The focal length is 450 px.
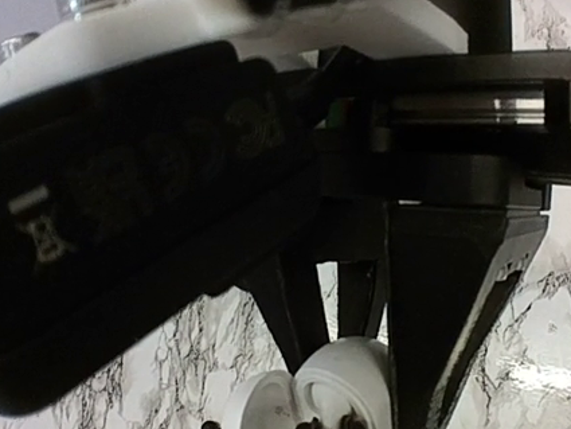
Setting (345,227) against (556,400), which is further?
(556,400)

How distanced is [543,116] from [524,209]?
0.022m

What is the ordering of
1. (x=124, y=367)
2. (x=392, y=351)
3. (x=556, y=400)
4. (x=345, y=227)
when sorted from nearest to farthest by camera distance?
(x=392, y=351) → (x=345, y=227) → (x=556, y=400) → (x=124, y=367)

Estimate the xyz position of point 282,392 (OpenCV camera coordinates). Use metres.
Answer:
(-0.001, 0.042, 0.103)

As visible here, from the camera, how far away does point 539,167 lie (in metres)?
0.075

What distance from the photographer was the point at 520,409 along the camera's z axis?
0.791 feet

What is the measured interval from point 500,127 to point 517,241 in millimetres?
26

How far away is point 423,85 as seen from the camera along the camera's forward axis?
0.252 feet

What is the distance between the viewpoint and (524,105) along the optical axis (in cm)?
6.9

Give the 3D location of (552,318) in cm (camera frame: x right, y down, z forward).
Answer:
(17.0, 6.8, 25.1)

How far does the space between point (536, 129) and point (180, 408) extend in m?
0.356

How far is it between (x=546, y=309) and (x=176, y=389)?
292 mm

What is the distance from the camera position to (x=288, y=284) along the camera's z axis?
0.348 ft

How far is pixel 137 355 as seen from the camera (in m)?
0.387

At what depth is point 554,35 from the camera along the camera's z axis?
0.316 meters

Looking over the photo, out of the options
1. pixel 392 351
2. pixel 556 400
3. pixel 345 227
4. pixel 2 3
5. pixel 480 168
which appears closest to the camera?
pixel 480 168

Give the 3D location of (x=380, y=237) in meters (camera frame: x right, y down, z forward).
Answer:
(0.029, 0.007, 0.135)

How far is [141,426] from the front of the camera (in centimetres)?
36.0

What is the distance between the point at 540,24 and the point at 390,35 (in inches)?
13.98

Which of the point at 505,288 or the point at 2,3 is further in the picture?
the point at 2,3

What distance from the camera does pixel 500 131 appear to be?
73 millimetres

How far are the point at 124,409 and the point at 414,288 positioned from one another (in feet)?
1.236

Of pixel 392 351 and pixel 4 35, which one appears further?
pixel 4 35
